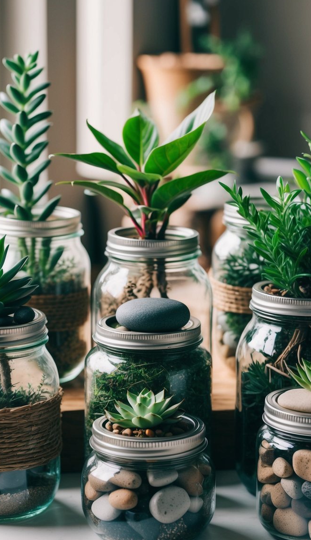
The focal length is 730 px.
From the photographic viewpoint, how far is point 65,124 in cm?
168

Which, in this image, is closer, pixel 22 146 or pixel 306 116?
pixel 22 146

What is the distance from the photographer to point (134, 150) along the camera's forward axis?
84 centimetres

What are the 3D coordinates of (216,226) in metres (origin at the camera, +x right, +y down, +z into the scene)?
(0.18, -0.13, 2.16)

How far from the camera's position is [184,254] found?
0.81m

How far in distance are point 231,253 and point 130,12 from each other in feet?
5.30

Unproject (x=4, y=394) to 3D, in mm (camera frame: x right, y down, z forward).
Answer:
(-144, 119, 695)

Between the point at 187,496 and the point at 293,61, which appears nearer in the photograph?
the point at 187,496

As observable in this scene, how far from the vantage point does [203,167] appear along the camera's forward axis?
244cm

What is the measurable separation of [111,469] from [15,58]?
1.75 feet

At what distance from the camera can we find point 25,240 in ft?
2.88

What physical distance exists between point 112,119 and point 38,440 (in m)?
1.69

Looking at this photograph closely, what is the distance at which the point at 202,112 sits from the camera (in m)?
0.82

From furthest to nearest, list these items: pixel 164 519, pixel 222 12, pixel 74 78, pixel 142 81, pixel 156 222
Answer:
pixel 222 12, pixel 142 81, pixel 74 78, pixel 156 222, pixel 164 519

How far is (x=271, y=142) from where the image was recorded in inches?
143

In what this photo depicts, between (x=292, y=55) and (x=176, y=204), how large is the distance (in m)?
2.94

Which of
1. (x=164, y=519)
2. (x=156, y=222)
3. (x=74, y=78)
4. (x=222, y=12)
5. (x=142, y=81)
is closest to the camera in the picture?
(x=164, y=519)

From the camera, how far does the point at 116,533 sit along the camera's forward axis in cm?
65

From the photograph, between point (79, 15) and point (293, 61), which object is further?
point (293, 61)

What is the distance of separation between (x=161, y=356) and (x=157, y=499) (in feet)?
0.45

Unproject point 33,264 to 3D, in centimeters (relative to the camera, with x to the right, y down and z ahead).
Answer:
(-15, -1, 88)

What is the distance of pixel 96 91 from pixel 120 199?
4.55 ft

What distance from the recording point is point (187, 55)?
2.58m
